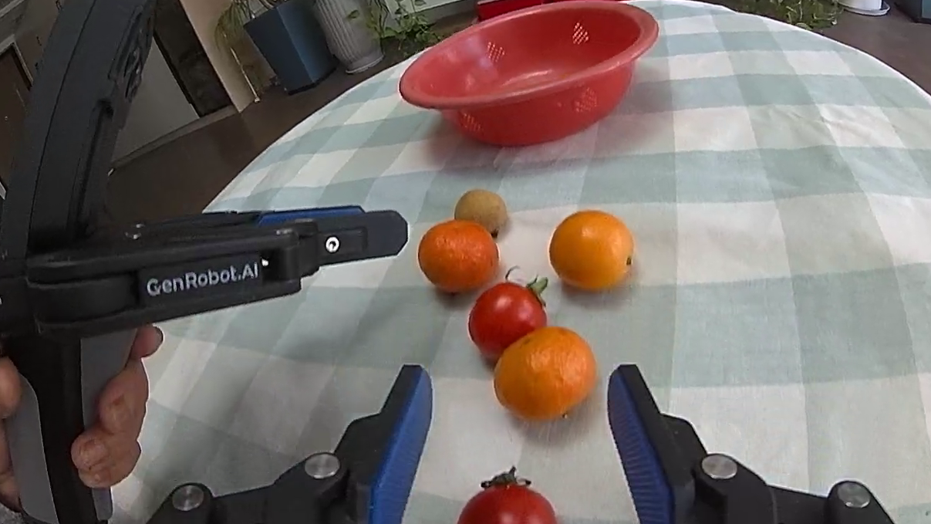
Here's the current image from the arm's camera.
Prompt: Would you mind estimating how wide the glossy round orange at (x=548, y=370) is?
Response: about 0.037 meters

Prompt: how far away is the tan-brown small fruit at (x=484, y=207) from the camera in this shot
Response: about 0.253 meters

